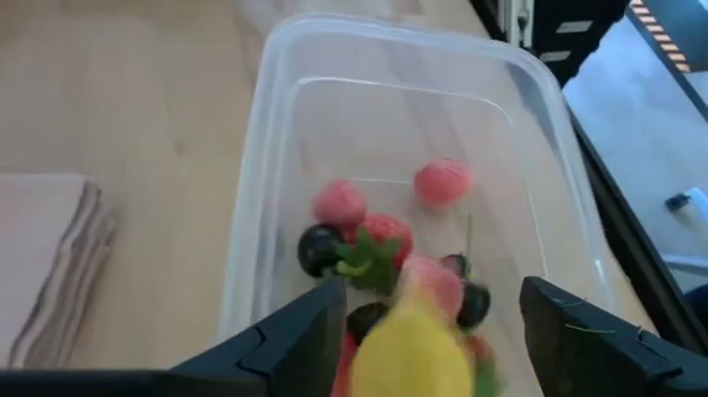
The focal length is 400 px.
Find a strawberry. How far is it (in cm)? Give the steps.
Position in the image: (339, 202)
Edges: (322, 189), (356, 223)
Apparent size = sqrt((356 - 322)^2 + (223 - 189)^2) = 48 px
Physical size: about 2.4 cm
Depth = focal length * physical size / apparent size = 400 * 2.4 / 48 = 20.0 cm
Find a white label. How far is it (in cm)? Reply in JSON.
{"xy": [571, 26], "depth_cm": 46.3}
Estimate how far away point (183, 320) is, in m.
0.18
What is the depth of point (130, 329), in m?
0.17
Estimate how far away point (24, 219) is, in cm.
16.6
